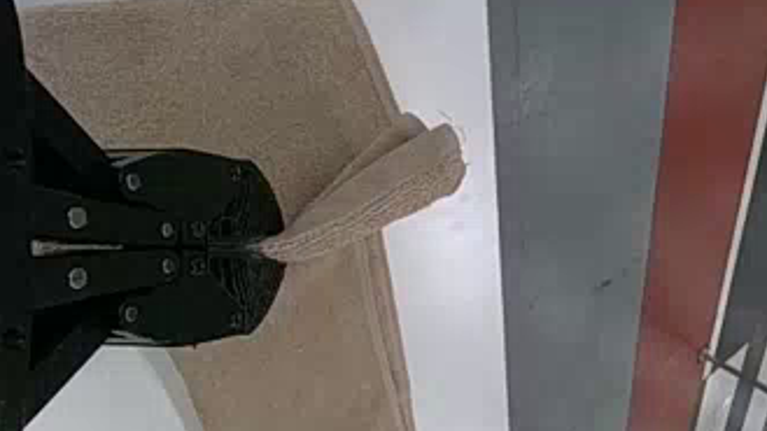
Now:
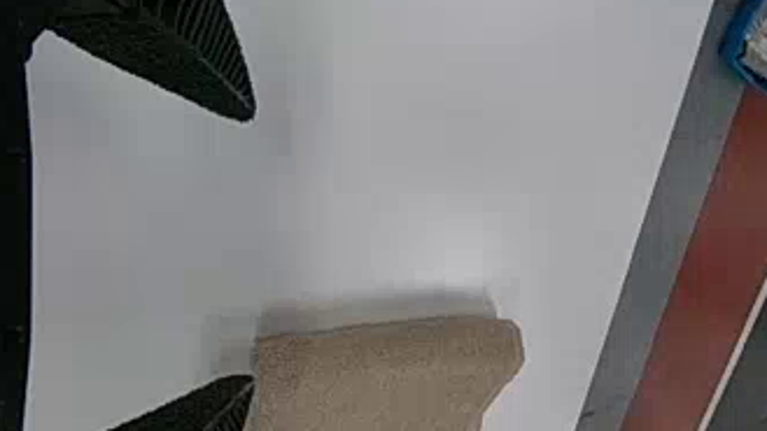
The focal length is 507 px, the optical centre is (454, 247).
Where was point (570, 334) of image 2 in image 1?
[442, 63]
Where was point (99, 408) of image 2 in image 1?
out of view
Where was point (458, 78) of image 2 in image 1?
out of view
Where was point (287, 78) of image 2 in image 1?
out of view
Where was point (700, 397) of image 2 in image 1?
[718, 247]
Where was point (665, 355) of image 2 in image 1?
[670, 209]
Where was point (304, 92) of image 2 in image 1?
out of view
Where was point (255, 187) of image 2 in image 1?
out of view
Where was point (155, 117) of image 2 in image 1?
out of view
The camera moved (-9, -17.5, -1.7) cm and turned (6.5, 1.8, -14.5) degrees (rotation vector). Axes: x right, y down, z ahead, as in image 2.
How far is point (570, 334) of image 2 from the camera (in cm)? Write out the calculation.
In image 1: (442, 63)
Lens distortion: small
With the camera's turn undone = (442, 63) rotated by (-6.5, -1.8, 14.5) degrees = (465, 126)
Disparity in y = 126 - 334 = -208 px
Pixels from centre = 126 - 247 = -121 px
Depth = (focal length · move down - pixels from centre · move ahead) / disparity = (507 · (-17.5) - (-121) · (-1.7)) / (-208) = (-8872.5 - 205.7) / (-208) = -9078.2 / (-208) = 43.6 cm
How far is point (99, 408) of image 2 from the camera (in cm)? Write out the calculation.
In image 1: out of view, so can't triangulate
Estimated depth ≈ 25.6 cm
